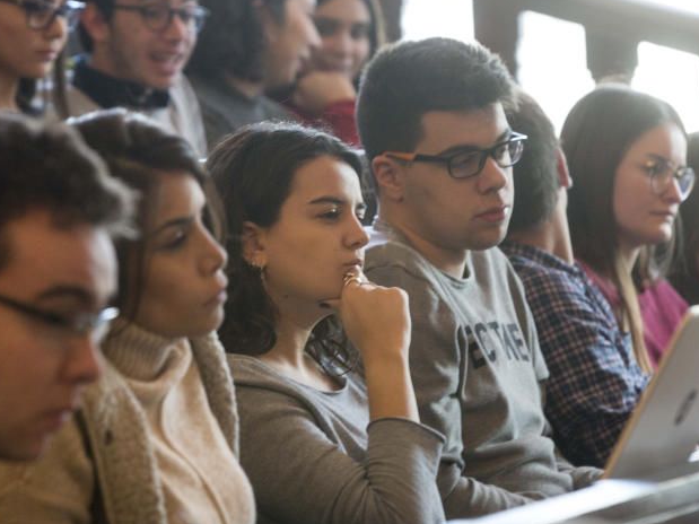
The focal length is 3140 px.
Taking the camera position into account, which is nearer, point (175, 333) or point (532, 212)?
point (175, 333)

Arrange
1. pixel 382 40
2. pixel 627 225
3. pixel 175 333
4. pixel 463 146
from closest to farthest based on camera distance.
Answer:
pixel 175 333 < pixel 463 146 < pixel 627 225 < pixel 382 40

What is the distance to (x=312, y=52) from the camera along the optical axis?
6592 mm

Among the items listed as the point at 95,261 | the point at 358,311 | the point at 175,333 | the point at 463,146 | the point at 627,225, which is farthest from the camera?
the point at 627,225

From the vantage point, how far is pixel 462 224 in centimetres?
406

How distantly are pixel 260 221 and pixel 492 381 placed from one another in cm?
50

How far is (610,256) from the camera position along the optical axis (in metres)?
5.10

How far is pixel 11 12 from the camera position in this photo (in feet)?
17.3

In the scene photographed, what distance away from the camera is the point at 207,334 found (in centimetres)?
310

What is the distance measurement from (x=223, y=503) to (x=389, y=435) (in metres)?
0.39

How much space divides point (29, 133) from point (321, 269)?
4.54ft

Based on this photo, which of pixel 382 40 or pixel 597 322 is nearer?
pixel 597 322

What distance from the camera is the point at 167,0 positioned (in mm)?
5792

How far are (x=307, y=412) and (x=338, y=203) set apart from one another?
0.31 meters

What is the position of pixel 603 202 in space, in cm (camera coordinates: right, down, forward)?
(42, -10, 516)

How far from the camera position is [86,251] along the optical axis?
2225mm

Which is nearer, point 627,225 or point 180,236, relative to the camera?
point 180,236

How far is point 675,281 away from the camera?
5.80 metres

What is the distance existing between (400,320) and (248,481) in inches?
13.1

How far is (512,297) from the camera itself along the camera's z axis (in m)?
4.42

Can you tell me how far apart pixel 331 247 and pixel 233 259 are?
11 cm

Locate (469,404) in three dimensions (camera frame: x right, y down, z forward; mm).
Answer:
(150, 179, 3938)

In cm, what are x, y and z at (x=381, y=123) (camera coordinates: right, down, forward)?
(4, -19, 426)
